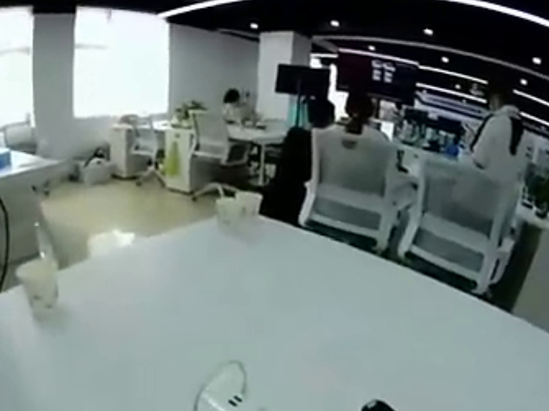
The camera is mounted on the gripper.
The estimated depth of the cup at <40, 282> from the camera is 0.45 m.
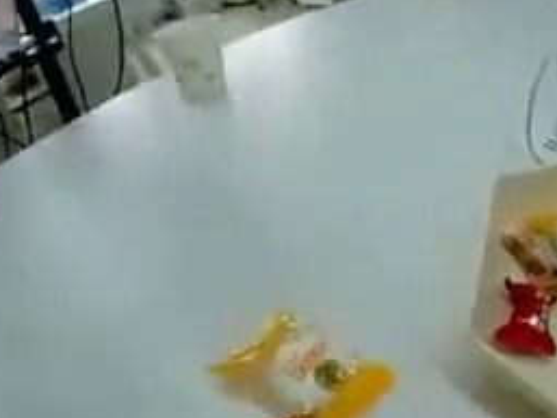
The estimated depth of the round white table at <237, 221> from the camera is 0.31 m.
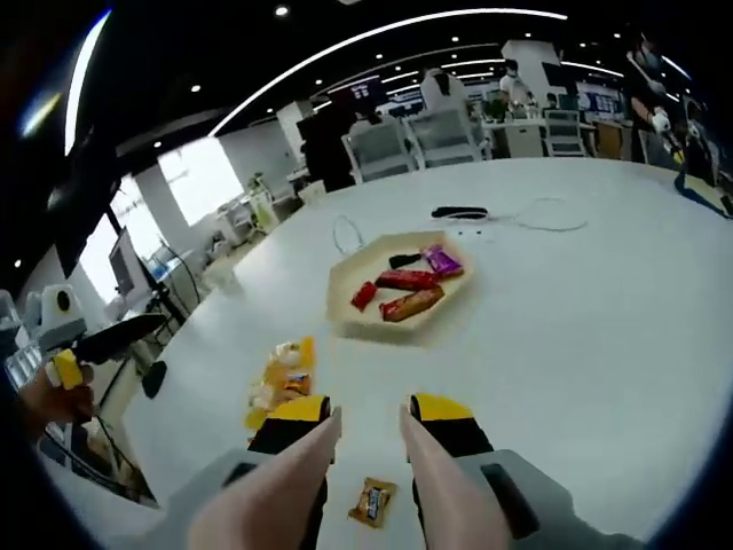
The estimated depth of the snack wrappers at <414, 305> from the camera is 0.28 m.
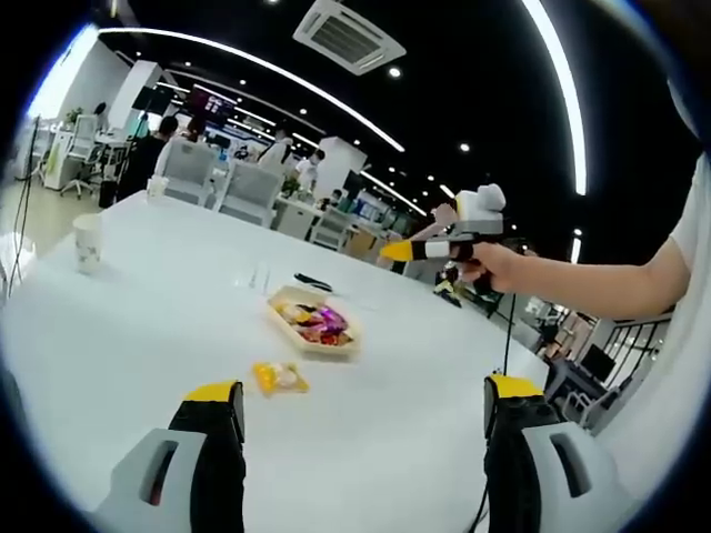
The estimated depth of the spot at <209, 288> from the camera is 0.39 m.
